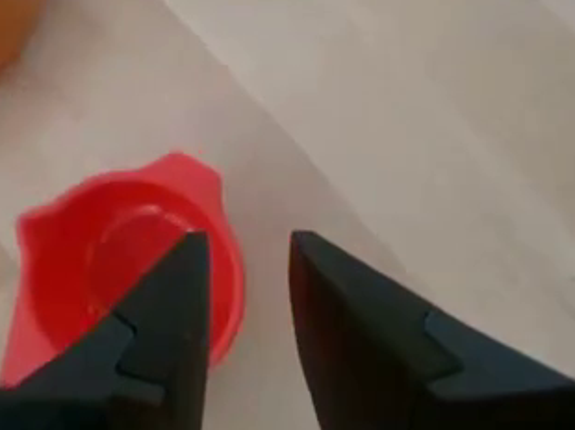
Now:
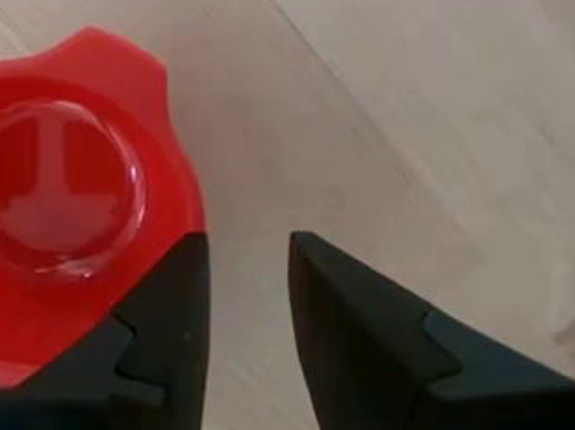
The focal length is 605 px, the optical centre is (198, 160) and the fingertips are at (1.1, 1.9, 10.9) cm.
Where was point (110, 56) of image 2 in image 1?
[186, 167]
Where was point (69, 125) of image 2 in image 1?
[162, 223]
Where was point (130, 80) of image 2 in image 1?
[199, 183]
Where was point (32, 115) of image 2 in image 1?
[139, 215]
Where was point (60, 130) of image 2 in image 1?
[155, 226]
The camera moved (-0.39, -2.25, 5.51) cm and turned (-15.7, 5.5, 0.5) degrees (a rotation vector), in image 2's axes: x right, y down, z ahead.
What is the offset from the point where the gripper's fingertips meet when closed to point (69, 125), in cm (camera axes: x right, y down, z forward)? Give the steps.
In image 1: (162, 223)
Lens distortion: small
With the camera's turn undone = (162, 223) rotated by (15.7, -5.5, -0.5) degrees = (102, 56)
Parallax in y = 56 - 125 = -69 px
Pixels from centre = 56 - 160 = -104 px
Depth = (focal length * move down - pixels from centre * move ahead) / parallax = (605 * (-2.25) - (-104) * 5.51) / (-69) = (-1361.25 - (-573.04)) / (-69) = -788.21 / (-69) = 11.4 cm
Right of the camera = (x - centre x) * depth / focal length = (69 - 198) * 11.4 / 605 = -2.4 cm
Down from the camera = (y - centre y) * depth / focal length = (125 - 160) * 11.4 / 605 = -0.7 cm
From the fingertips = (right, down, depth) - fingertips = (-2.4, -0.7, 11.4) - (1.1, 1.9, 10.9) = (-3.5, -2.6, 0.5) cm
Between the fingers? no
